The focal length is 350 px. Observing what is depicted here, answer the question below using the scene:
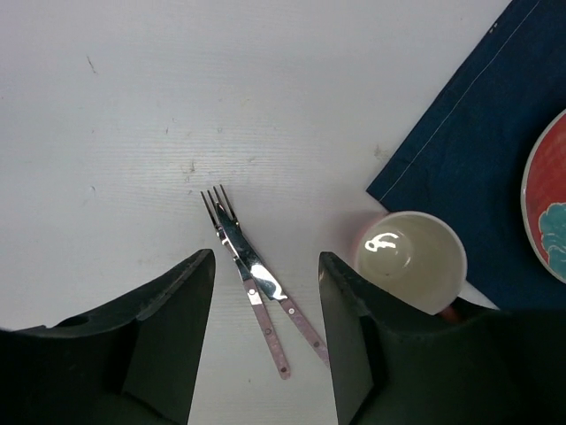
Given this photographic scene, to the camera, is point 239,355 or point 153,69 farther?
point 239,355

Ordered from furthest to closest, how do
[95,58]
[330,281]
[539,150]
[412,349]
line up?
[539,150] → [95,58] → [330,281] → [412,349]

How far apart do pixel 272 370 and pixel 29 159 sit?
315mm

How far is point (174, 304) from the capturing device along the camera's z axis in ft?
0.318

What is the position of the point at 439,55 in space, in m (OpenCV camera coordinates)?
(0.166, -0.170, 0.357)

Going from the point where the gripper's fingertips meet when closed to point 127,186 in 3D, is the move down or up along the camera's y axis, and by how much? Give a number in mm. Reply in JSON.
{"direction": "up", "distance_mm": 47}

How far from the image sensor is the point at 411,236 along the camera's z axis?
340 millimetres

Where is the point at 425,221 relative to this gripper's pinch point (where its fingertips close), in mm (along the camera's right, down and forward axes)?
(130, -14, 144)

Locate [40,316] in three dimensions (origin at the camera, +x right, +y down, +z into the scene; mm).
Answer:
(-233, 95, 332)

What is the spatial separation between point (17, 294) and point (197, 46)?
11.57 inches

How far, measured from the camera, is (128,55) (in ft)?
1.056

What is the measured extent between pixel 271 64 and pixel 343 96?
0.078 meters

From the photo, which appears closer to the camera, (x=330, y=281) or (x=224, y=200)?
(x=330, y=281)

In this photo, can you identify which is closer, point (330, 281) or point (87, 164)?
point (330, 281)

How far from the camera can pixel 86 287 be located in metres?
0.335

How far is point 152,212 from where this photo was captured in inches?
13.24

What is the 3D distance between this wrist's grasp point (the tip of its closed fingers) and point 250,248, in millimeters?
199

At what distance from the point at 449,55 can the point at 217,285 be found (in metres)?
0.339

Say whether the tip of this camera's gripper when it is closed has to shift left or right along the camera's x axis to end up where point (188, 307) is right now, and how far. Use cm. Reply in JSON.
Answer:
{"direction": "left", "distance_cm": 2.4}

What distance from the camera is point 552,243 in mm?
371

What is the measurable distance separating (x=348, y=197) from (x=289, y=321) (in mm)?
144

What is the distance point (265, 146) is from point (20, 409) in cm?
31.5

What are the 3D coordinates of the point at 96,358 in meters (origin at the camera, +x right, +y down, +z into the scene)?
(-0.030, 0.023, 0.056)

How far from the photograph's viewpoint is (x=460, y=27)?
0.357 meters

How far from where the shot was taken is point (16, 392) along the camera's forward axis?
44 mm

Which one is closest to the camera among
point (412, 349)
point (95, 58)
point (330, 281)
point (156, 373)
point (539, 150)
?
point (412, 349)

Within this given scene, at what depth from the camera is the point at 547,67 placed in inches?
14.59
